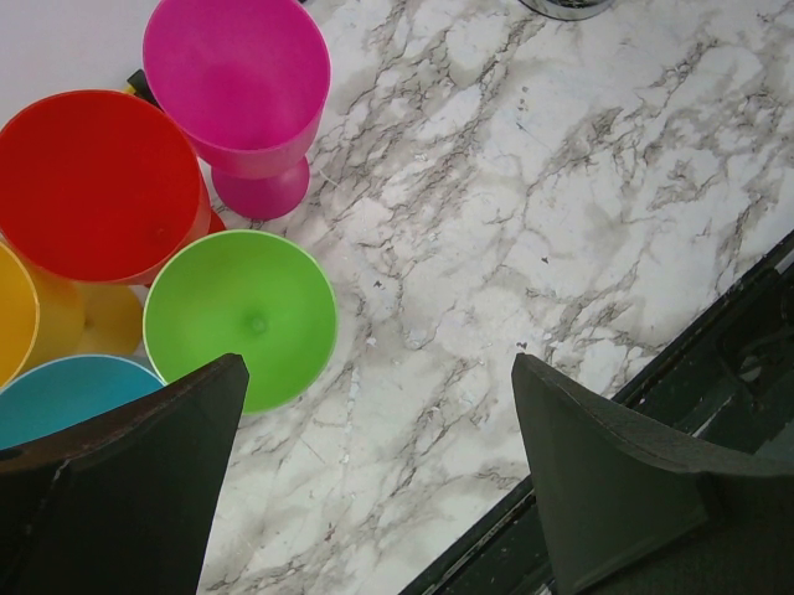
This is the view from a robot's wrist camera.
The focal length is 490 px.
If paper is unrolled rightward across the image from beyond both, which of the magenta cup located at (238, 68) or the red cup located at (106, 197) vanishes under it second?
The magenta cup.
If a scanner bar swept this photo starting at its right side, which would it pass over later, the magenta cup located at (238, 68) or the red cup located at (106, 197)?
The red cup.
If paint floods the photo upward from the bottom, does the magenta cup located at (238, 68) stay clear of it longer than the red cup located at (106, 197)?
Yes.
Relative to the yellow cup located at (42, 309), is the camera's pointing error a rightward one?
Yes.
Which way, right or left, would I slide the gripper in a photo edit to move it away from the yellow cup located at (42, 309)?
Right.
